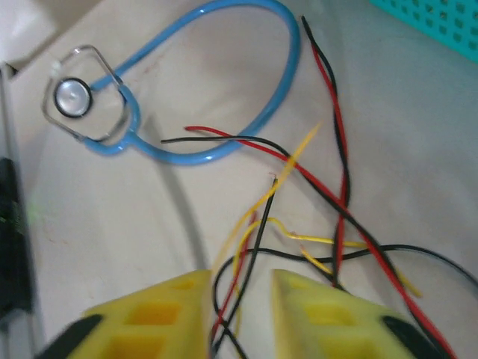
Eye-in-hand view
<question>If the gripper pulled the blue stethoscope located at (72, 93) sideways toward itself, which way would the blue stethoscope located at (72, 93) slide, left or right, from the camera's view?</question>
<answer>right</answer>
<question>If an object at the centre and the blue stethoscope located at (72, 93) were listed from right to left, would the blue stethoscope located at (72, 93) be listed after or before the centre object?</question>
<answer>after</answer>
